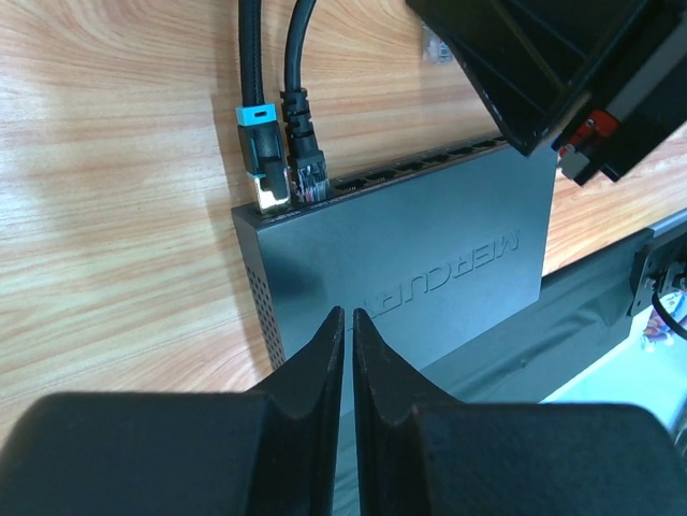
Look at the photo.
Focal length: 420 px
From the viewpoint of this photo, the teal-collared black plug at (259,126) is 13.0 cm away.
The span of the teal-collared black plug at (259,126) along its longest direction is 3.3 cm.
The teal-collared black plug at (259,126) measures 1.3 cm across.
